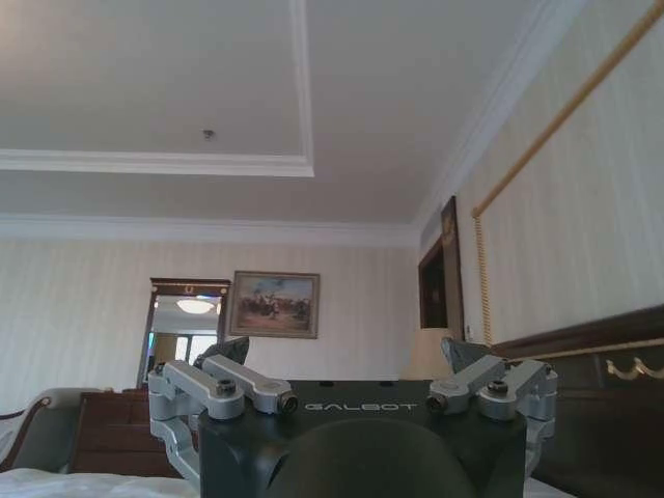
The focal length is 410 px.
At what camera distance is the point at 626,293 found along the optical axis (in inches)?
45.67

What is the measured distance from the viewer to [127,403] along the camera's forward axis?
3.07m

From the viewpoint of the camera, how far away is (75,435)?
3235mm

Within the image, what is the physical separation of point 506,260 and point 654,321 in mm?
992

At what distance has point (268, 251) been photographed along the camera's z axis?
3.96 metres

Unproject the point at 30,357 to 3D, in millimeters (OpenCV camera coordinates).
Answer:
(-2672, 964, 3628)

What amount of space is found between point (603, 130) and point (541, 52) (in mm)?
613

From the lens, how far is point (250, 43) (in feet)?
6.79

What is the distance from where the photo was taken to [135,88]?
2407 mm

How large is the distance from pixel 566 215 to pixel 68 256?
4.19m

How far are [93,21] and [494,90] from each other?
2.05 m

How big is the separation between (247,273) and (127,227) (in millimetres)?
1316

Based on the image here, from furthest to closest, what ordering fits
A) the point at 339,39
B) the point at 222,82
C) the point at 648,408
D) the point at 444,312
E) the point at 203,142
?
the point at 444,312, the point at 203,142, the point at 222,82, the point at 339,39, the point at 648,408

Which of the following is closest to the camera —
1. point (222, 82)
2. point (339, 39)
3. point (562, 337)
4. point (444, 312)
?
point (562, 337)

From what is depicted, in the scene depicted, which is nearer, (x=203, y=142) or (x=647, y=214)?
(x=647, y=214)

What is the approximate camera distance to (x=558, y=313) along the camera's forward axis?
58.82 inches

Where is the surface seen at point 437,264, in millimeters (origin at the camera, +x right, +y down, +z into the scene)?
(962, 115, 3539)

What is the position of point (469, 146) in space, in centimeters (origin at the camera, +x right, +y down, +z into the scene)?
(89.7, -65.6, 254.9)

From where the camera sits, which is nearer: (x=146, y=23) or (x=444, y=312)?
(x=146, y=23)

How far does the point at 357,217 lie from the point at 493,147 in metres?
1.78

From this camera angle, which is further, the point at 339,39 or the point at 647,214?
the point at 339,39

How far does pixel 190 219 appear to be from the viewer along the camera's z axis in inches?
156.77

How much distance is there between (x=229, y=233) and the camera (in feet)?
13.17
